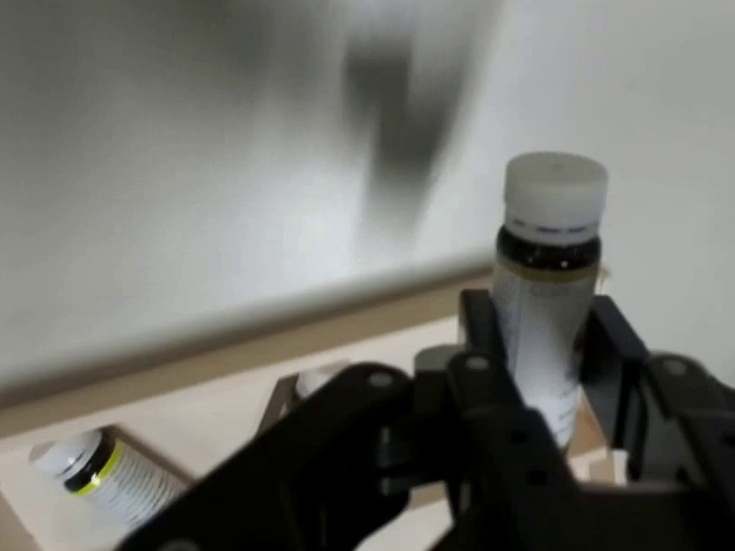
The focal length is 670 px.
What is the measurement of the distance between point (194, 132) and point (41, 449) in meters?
0.128

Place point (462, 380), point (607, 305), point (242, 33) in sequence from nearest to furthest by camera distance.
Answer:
point (462, 380) → point (607, 305) → point (242, 33)

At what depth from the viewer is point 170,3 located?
0.694 feet

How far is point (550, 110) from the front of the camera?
0.816ft

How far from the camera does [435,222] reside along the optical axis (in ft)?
0.855

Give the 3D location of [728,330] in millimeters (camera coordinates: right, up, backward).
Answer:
(176, -27, -315)

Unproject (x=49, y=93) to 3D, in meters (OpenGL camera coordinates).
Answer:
(-0.099, 0.057, -0.217)

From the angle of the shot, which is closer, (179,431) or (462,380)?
(462,380)

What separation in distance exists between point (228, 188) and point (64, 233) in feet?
0.186

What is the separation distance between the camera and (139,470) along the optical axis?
0.263m

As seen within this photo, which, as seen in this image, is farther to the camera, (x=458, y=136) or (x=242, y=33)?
(x=458, y=136)

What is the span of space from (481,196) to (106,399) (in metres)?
0.159

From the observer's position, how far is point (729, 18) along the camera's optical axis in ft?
0.804

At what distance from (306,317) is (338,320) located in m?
0.013

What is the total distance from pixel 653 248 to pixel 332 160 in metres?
0.147

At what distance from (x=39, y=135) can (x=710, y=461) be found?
213 millimetres

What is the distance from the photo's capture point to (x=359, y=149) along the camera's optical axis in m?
0.242

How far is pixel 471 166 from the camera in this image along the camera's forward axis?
0.831 feet

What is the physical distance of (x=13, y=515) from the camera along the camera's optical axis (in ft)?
0.900

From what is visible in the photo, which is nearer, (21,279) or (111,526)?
(21,279)

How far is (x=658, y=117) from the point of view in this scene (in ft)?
0.846

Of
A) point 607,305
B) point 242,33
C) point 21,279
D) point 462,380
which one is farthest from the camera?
point 21,279

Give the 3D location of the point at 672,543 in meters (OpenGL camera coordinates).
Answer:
(0.039, -0.034, -0.084)
